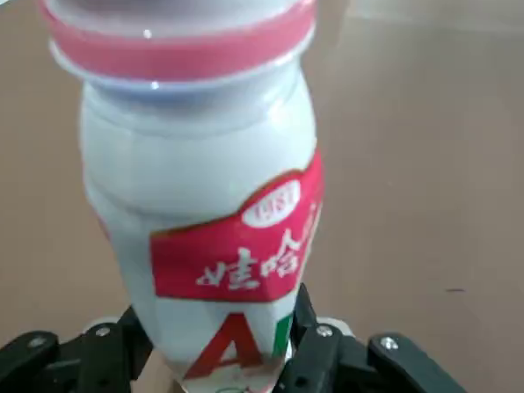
Homework: given the wrist camera view, must the robot's hand move up or down to point directly at the pink cap at column 182, row 54? Answer in a sentence.
=> To point right at the pink cap at column 182, row 54, the image-frame shift for the gripper is up.
How much should the hand move in the plane at right angles to the fingers to point right at the pink-red label at column 243, row 251? Answer in a sentence.
=> For the TCP to aim directly at the pink-red label at column 243, row 251, the required in-plane correction is 0.009 meters to the right and 0.050 meters up.
